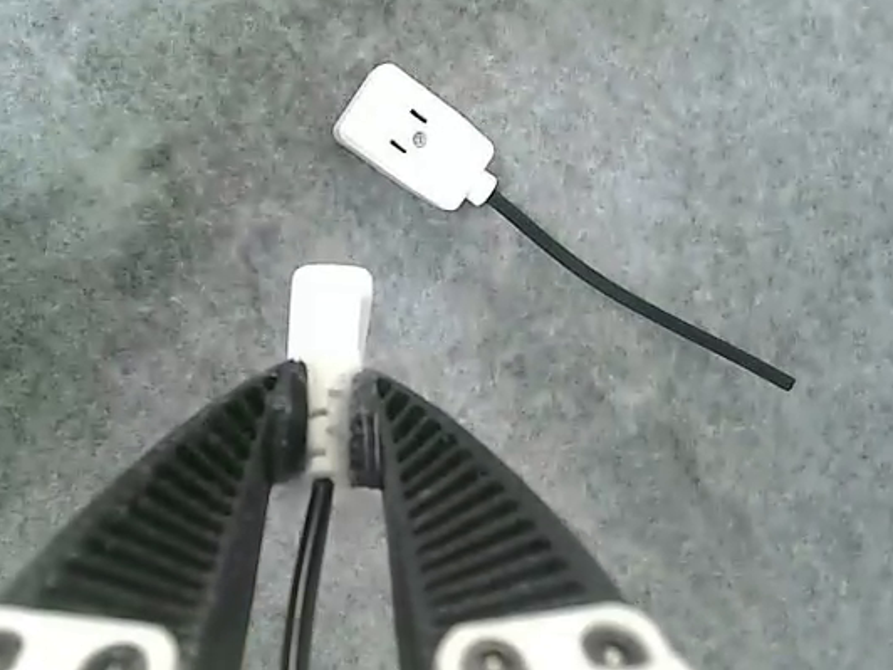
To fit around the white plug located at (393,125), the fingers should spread 31 millimetres.
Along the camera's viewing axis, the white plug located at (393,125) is 260 millimetres out.
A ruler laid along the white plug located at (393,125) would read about 59 millimetres.
